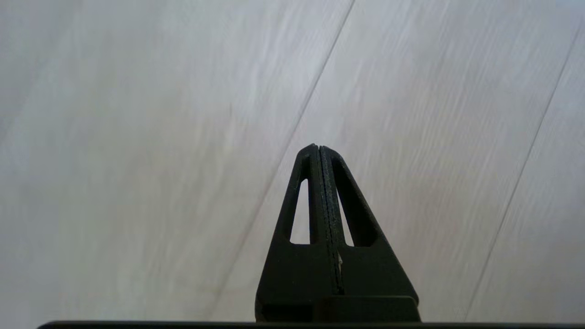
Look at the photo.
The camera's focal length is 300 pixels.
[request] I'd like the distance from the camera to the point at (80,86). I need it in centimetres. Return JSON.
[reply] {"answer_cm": 24.4}
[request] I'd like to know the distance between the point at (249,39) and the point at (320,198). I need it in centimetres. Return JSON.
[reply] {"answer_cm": 19.7}
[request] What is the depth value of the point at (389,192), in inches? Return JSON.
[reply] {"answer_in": 10.0}
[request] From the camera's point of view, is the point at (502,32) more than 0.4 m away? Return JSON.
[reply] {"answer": false}
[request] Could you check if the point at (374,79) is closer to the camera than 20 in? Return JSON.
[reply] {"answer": true}
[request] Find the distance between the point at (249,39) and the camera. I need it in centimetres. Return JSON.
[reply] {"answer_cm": 25.0}
